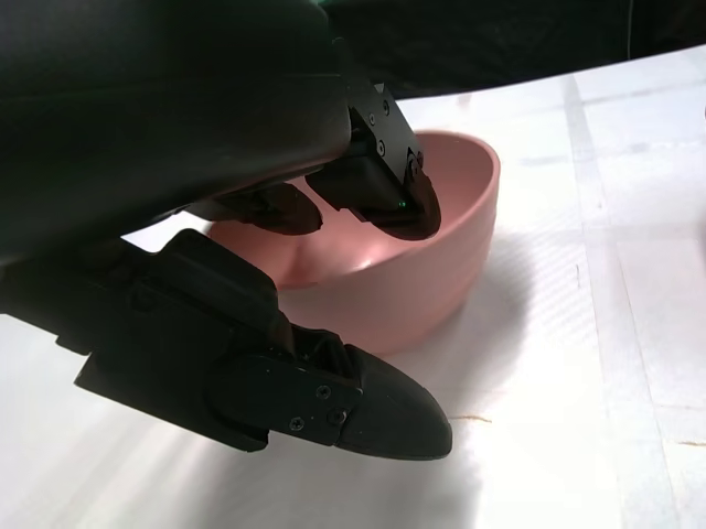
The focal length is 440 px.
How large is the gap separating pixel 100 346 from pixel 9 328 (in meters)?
0.31

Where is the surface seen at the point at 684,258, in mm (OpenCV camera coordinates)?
(128, -2, 171)

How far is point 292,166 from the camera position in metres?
0.08

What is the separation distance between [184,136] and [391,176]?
68 mm

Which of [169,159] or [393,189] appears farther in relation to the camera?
[393,189]

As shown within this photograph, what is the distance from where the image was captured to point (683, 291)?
0.16 m

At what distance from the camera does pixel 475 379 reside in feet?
0.50

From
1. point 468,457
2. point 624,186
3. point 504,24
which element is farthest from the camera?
point 504,24

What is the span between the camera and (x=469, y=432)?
0.14 metres

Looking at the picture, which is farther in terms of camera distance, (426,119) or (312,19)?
(426,119)

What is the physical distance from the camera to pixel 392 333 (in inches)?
5.80

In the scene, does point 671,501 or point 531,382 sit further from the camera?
point 531,382

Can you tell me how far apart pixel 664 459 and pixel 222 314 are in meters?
0.12

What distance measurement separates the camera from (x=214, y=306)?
8.4 centimetres

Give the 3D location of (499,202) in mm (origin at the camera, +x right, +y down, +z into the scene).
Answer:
(80, -36, 249)

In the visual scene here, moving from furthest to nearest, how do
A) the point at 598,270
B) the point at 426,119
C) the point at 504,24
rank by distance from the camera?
1. the point at 504,24
2. the point at 426,119
3. the point at 598,270

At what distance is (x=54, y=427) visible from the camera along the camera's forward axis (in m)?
0.20

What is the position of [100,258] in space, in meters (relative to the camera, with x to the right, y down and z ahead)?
(-0.045, -0.001, 0.076)

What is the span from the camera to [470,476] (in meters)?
0.13

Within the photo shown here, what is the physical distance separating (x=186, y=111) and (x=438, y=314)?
0.11 meters

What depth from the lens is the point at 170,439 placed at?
17.4cm

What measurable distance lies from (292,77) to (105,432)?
0.18 m

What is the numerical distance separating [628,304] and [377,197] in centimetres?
10.7
